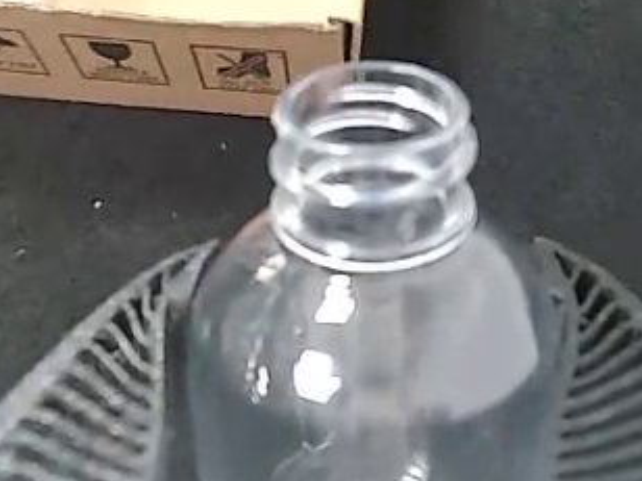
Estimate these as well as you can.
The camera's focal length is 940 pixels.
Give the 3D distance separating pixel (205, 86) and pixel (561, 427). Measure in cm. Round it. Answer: 15 centimeters or so.
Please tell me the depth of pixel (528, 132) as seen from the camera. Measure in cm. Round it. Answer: Approximately 25 centimeters.
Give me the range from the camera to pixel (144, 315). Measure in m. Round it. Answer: I'd estimate 0.14 meters.
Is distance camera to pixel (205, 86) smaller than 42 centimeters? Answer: Yep.
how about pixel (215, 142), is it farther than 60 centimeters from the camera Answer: Nope.
